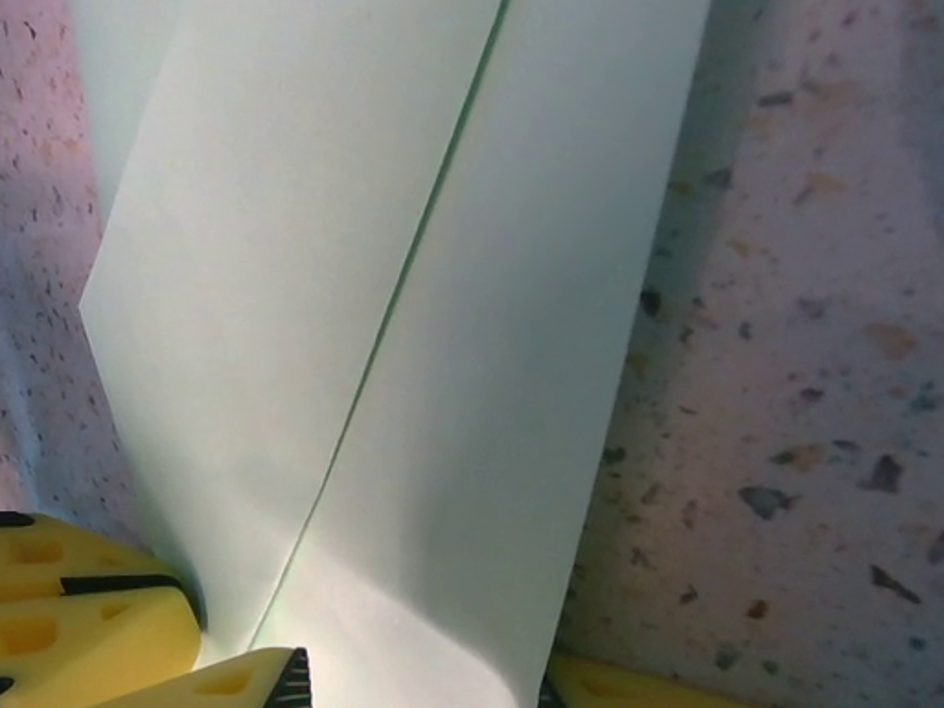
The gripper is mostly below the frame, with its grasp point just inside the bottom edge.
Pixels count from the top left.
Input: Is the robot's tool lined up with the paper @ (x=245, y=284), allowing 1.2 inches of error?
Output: no
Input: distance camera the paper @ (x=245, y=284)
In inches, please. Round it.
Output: 4 inches
